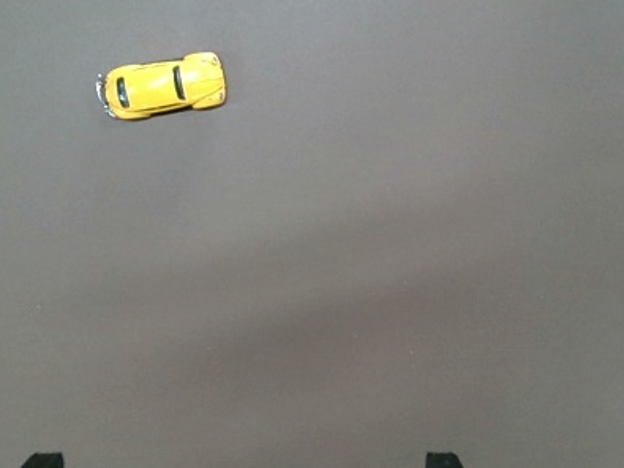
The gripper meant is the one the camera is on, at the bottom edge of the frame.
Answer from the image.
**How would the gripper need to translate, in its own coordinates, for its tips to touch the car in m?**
0.097 m to the left, 0.161 m up, 0.392 m forward

